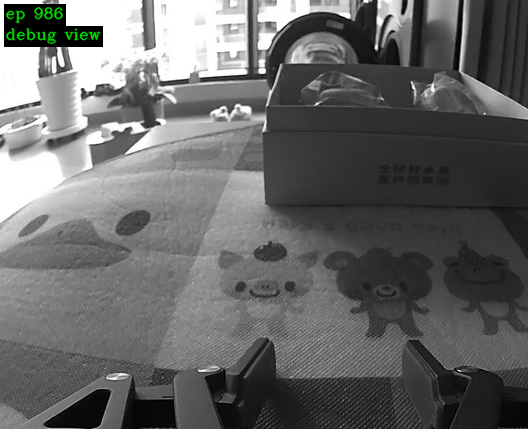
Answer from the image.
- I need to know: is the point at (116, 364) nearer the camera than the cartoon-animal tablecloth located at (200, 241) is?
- Yes.
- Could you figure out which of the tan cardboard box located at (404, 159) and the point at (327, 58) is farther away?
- The point at (327, 58).
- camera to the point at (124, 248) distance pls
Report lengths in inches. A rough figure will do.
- 10 inches.
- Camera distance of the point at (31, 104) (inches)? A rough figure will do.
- 107 inches.
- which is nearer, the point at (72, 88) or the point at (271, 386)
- The point at (271, 386).
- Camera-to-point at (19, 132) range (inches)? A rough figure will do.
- 96 inches.
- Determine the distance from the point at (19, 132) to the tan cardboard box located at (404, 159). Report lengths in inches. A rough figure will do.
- 112 inches.
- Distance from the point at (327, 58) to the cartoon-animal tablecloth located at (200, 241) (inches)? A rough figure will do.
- 69 inches.
